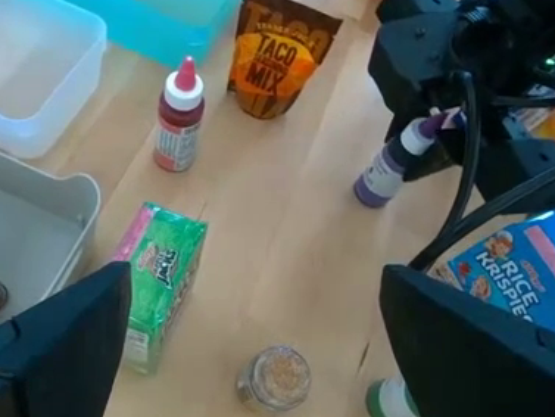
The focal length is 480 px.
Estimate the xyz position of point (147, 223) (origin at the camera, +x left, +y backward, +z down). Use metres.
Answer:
(0.071, -0.252, 0.008)

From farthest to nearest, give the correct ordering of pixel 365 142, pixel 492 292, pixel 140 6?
pixel 365 142 → pixel 140 6 → pixel 492 292

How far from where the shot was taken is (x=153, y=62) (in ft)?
1.509

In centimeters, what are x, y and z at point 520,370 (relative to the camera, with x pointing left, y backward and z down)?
(-3.2, -7.0, 2.2)

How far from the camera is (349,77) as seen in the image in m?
0.524

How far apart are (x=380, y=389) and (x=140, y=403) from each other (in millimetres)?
171

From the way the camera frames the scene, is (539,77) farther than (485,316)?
Yes

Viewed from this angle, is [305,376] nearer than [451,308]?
No

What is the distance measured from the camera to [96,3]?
42.1cm

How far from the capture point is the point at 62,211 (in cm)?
35.4

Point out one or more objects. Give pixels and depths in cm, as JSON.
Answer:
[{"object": "small purple bottle", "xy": [379, 180], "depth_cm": 42.2}, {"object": "taco mix pouch", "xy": [280, 56], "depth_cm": 40.6}]

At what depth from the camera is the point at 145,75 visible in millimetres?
450

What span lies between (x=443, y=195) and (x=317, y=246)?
0.149m

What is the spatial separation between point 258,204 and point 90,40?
0.229 meters

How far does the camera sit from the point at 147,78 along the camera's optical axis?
45.0 centimetres

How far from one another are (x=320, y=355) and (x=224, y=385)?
0.079m

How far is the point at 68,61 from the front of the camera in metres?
0.431

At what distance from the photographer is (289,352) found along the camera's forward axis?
314 millimetres
